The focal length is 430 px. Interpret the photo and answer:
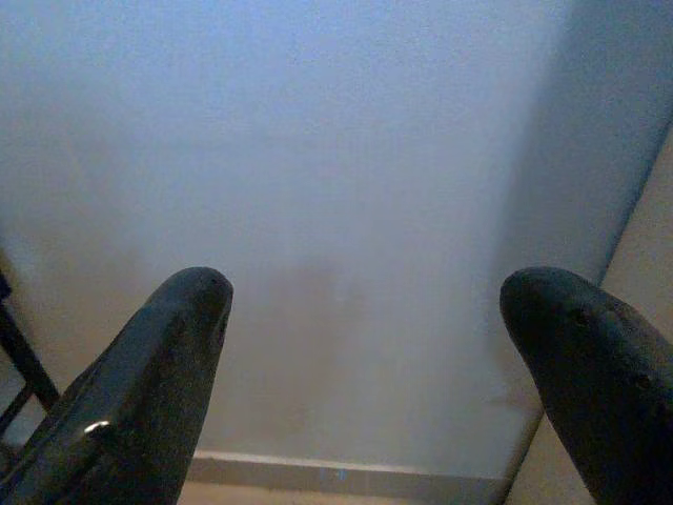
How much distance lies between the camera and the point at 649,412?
6.1cm

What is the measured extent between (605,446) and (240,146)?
41.4 centimetres

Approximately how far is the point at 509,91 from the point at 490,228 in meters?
0.14

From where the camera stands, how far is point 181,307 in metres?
0.08

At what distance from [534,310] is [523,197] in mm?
386

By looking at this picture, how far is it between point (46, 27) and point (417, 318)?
493 millimetres

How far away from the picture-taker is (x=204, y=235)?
50.0 cm

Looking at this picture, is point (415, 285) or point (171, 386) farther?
point (415, 285)

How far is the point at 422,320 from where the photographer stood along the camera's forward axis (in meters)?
0.55

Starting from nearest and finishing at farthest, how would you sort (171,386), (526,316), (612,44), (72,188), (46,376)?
(171,386) < (526,316) < (612,44) < (72,188) < (46,376)

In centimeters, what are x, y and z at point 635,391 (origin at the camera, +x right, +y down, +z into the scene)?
(4.4, 2.1, 6.2)

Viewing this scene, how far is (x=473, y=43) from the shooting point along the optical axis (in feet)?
1.19

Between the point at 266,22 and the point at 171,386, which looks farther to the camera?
the point at 266,22

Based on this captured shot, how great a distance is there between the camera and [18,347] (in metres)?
0.56

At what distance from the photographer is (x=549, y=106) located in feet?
1.27

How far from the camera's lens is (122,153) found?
45.1 centimetres

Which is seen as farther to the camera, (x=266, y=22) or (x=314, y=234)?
(x=314, y=234)

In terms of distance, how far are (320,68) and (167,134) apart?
171 mm

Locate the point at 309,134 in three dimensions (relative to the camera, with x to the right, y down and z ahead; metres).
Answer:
(-0.027, -0.112, 0.421)

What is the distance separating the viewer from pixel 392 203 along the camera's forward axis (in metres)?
0.46

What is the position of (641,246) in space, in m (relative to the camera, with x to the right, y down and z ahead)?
(0.293, -0.001, 0.408)

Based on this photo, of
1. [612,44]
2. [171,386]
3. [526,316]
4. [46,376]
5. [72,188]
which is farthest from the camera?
[46,376]

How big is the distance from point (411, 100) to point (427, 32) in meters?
0.06
